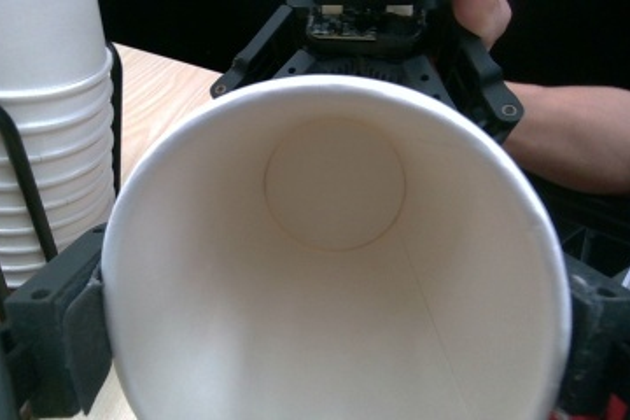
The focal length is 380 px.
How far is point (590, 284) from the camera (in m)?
0.06
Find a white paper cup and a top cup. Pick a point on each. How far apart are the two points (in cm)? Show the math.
White paper cup: at (335, 275), depth ≈ 12.2 cm
Top cup: at (0, 48), depth ≈ 13.2 cm
Gap in the image plane ≈ 13.9 cm
Depth gap = 13.2 − 12.2 = 1.0 cm
Total distance = √(gap in the image plane² + depth gap²) = √(13.9² + 1.0²) = 13.9 cm
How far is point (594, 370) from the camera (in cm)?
5.9
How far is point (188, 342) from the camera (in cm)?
8.7
